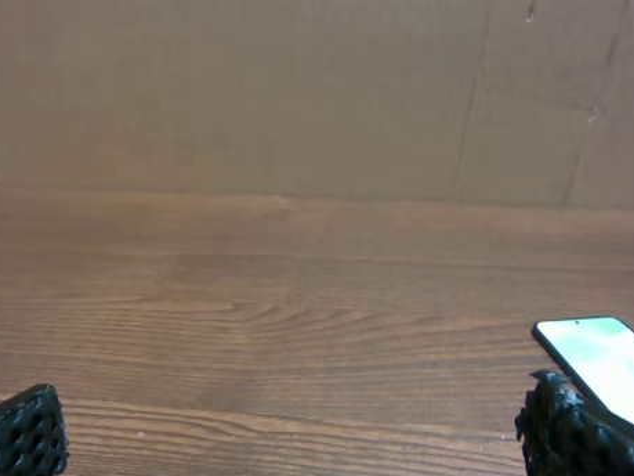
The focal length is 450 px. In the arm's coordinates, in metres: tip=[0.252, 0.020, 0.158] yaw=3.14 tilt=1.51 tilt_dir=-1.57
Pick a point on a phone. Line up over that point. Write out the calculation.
Phone: pixel (620, 372)
Spot straight below the gripper: below the picture
Error right in the picture ≈ 0.248 m
Error up in the picture ≈ 0.170 m
Picture right, in the arm's axes = (cos(yaw), sin(yaw)) = (cos(3.14), sin(3.14)) = (-1.000, 0.002)
Picture up, in the arm's axes = (-sin(yaw), cos(yaw)) = (-0.002, -1.000)
Move = error right × picture right + error up × picture up = 0.248 × (-1.000, 0.002) + 0.170 × (-0.002, -1.000) = (-0.248, -0.170) m
Target = tip + move = (0.252, 0.020) + (-0.248, -0.170) = (0.004, -0.150) m
Length of the move = √((-0.248)² + (-0.170)²) = 0.301 m
Lined up already (within 0.02 m)? 0.301 ≥ 0.02, so no
